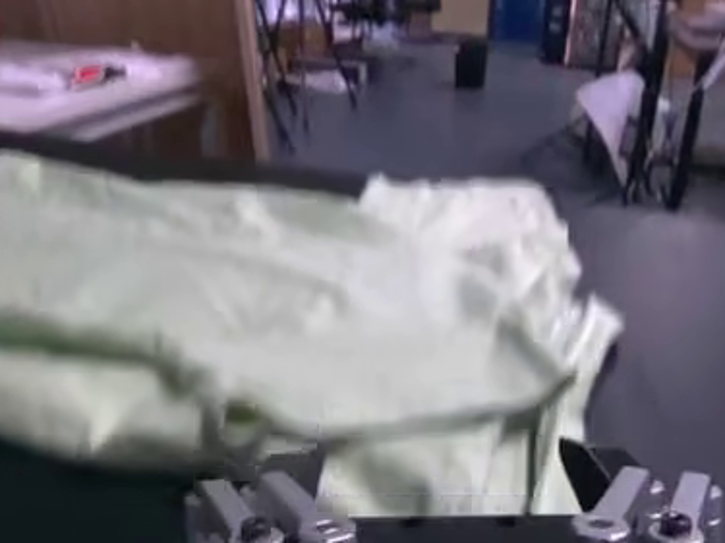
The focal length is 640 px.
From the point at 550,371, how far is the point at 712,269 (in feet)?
0.736

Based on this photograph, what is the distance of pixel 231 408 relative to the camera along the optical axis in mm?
277

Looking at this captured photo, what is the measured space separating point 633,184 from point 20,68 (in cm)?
185.2

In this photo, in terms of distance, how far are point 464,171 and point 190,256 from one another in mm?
2921

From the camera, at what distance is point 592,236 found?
0.508 meters

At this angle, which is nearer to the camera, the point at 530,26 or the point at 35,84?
the point at 35,84

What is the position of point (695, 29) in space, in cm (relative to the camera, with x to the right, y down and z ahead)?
(117.5, -85.4, 219.3)

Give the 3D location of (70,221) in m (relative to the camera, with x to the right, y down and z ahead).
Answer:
(-0.226, -0.038, 0.516)

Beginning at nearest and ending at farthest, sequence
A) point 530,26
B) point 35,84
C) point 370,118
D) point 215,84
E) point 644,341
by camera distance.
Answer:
point 644,341 → point 35,84 → point 215,84 → point 370,118 → point 530,26

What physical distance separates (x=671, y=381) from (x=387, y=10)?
660.4 centimetres

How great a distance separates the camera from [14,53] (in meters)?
1.300

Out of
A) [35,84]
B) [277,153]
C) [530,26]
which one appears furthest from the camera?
[530,26]

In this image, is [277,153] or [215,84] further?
[277,153]

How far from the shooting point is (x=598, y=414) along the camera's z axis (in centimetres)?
31.5

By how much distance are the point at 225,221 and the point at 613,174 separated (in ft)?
9.941

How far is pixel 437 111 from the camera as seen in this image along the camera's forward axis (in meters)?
4.368

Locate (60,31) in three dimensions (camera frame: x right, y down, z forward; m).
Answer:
(-0.708, -0.564, 1.586)

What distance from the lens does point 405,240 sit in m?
0.484

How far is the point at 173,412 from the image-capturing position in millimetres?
284

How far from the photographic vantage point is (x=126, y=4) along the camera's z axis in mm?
1534

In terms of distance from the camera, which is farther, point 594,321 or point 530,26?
point 530,26

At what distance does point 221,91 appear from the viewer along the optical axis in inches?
51.47

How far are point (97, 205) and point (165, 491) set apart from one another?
0.337 metres
